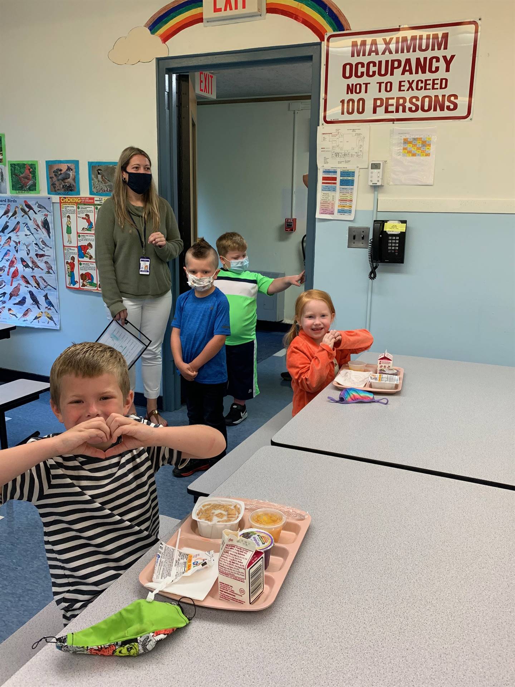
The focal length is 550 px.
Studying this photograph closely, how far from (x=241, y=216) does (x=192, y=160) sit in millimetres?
2908

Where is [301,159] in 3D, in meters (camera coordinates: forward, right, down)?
(6.12, 0.50, -2.07)

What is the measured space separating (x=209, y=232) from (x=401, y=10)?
4.26m

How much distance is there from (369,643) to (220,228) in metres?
6.21

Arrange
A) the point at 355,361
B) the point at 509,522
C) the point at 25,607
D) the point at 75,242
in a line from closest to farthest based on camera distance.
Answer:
the point at 509,522
the point at 25,607
the point at 355,361
the point at 75,242

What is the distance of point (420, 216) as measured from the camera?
2873 mm

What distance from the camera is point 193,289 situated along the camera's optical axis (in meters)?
2.60

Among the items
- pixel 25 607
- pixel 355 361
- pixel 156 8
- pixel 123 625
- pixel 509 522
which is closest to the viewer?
pixel 123 625

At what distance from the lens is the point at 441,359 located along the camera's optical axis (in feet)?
8.15

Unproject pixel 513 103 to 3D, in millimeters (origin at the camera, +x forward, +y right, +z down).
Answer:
(2600, 1219, -1144)

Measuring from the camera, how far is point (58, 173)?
371 centimetres

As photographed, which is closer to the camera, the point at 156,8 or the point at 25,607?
the point at 25,607

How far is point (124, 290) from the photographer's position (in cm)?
323

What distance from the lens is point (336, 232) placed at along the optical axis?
121 inches

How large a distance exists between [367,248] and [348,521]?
2.15 metres

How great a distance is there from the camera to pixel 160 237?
10.4 feet

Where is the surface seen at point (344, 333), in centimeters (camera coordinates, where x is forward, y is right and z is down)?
(234, 37, -4)

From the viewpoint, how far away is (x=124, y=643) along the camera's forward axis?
767mm

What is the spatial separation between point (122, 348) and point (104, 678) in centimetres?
262

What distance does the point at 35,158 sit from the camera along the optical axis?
3779 mm

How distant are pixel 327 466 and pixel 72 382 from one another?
0.65 m

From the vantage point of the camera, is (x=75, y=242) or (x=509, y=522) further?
(x=75, y=242)
